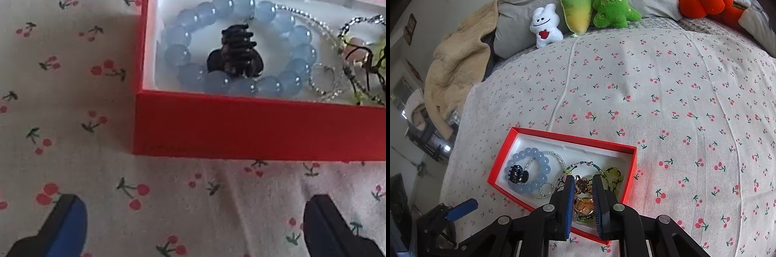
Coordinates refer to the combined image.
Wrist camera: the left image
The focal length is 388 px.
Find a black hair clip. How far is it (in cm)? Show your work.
Pixel: (236, 57)
Edge pixels: (234, 25), (234, 78)
Size in pixels = 78 − 25 = 53 px
Actual size ≈ 2.3 cm
Depth = focal length × actual size ÷ size in pixels = 388 × 2.3 ÷ 53 = 16.8 cm
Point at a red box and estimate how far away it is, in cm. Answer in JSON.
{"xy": [290, 129], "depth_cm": 16.4}
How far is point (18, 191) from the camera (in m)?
0.16
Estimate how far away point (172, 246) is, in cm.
15.9
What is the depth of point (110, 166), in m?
0.17
